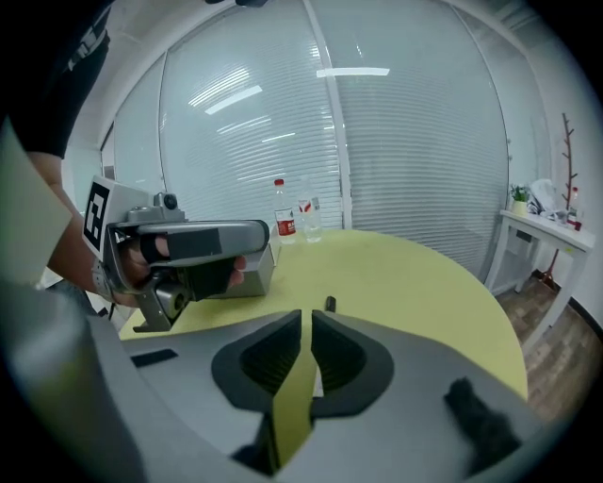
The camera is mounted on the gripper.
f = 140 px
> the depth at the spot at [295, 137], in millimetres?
540 millimetres
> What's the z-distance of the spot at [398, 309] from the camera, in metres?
0.192 metres
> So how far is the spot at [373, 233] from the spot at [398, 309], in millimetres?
374 millimetres
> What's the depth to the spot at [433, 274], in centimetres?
24.6 centimetres
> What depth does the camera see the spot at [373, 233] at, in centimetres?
51.7 centimetres
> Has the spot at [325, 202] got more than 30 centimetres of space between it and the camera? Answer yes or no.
yes
